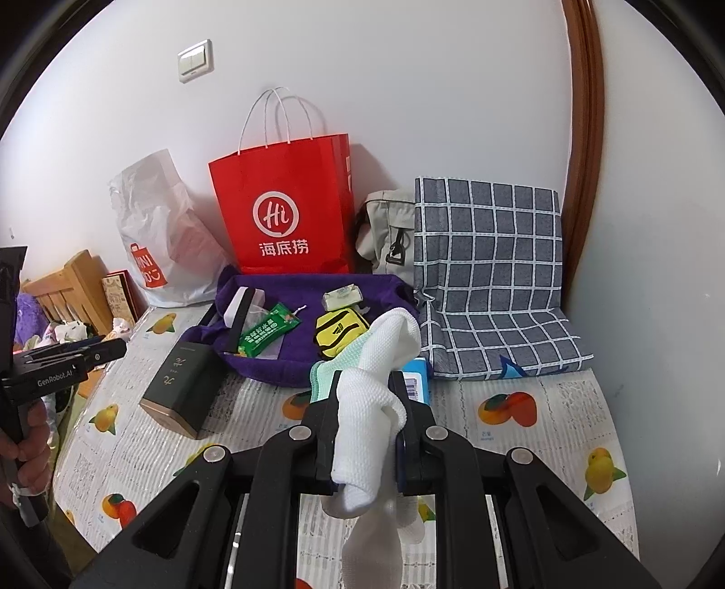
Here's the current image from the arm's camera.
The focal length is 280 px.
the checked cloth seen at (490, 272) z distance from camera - 409 mm
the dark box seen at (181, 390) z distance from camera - 280 mm
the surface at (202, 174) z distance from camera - 495 mm
